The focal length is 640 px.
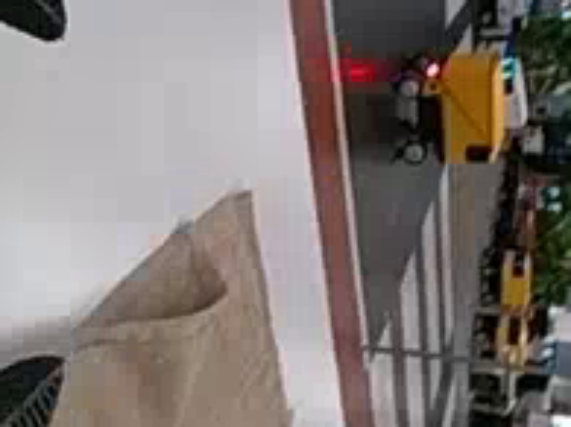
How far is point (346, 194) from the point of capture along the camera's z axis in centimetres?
359.6

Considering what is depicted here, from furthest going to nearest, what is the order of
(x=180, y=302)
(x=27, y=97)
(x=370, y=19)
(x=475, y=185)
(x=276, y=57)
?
(x=475, y=185) → (x=370, y=19) → (x=276, y=57) → (x=180, y=302) → (x=27, y=97)

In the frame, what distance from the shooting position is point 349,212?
3676 mm

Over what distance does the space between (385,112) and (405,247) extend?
4.123ft

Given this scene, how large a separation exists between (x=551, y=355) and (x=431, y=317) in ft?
14.92

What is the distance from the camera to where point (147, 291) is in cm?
41.6

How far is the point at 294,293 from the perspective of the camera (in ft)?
2.21

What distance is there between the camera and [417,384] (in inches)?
231.74

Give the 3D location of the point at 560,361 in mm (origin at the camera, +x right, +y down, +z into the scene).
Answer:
(4308, 2312, 9746)

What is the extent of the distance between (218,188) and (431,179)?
18.688 ft

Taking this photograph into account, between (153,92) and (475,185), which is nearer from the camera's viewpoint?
(153,92)

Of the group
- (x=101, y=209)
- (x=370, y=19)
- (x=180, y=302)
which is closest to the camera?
(x=101, y=209)

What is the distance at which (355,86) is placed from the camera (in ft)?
12.10

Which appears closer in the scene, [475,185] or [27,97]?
[27,97]

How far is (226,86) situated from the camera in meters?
0.51

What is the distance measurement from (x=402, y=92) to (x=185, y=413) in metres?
4.17

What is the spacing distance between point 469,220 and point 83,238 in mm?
8539

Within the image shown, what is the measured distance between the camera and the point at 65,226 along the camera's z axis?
13.98 inches

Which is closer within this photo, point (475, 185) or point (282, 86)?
point (282, 86)

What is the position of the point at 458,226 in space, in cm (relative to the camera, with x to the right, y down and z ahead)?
(209.1, 15.6, 757.7)

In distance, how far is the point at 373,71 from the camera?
402.7cm

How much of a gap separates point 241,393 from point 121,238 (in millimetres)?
227

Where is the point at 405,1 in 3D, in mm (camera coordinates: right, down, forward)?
(910, -1608, 4709)
